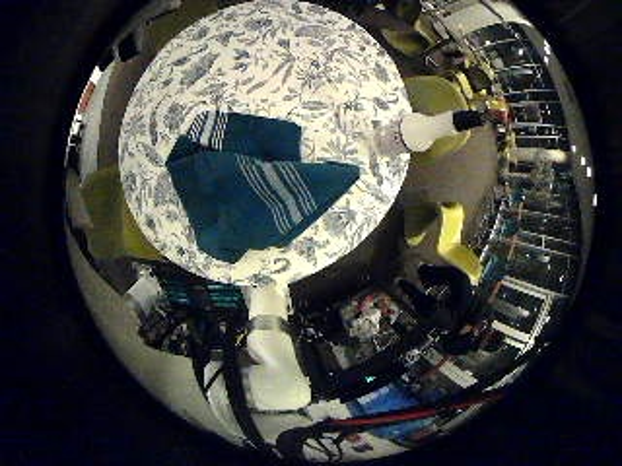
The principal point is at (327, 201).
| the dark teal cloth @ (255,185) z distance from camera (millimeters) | 195 |
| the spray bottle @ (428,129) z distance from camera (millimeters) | 216 |
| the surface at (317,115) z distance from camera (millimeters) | 314 |
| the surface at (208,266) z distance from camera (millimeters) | 258 |
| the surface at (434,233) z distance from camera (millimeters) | 1758 |
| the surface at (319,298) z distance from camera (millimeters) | 1452 |
